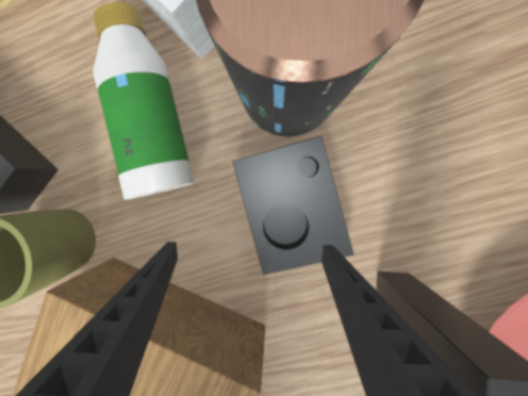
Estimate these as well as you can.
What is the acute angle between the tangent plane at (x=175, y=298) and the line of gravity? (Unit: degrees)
0°
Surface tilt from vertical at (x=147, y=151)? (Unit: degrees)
71°
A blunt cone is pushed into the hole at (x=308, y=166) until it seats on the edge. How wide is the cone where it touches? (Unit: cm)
1.3 cm
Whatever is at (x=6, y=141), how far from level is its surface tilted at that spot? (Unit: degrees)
90°
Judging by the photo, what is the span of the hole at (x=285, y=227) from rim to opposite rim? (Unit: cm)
2.9 cm
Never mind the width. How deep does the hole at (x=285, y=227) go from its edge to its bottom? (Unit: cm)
1.6 cm
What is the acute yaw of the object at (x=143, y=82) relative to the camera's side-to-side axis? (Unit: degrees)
76°
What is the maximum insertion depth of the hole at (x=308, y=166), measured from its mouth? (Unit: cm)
1.3 cm
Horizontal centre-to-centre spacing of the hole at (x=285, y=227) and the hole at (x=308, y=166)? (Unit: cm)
4.1 cm
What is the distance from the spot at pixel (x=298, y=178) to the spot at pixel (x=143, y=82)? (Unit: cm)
11.0 cm
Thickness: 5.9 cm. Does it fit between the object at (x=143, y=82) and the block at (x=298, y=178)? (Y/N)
N
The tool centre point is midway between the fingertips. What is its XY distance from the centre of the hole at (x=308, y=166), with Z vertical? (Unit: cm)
4.8 cm
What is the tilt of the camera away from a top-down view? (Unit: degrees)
5°
